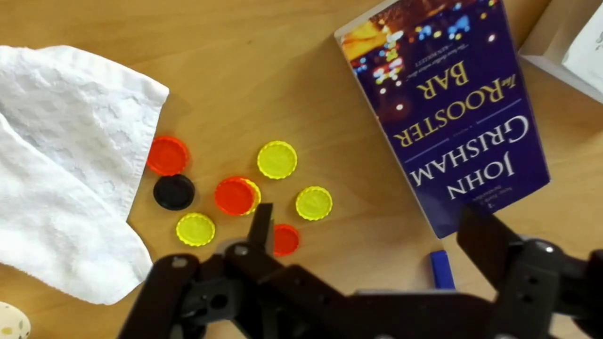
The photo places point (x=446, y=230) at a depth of 0.30 meters.
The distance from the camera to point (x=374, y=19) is 0.22 meters.
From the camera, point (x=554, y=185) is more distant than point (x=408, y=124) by 0.07 meters.
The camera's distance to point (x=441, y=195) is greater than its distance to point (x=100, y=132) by 0.04 meters.
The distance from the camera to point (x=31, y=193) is 0.25 meters.
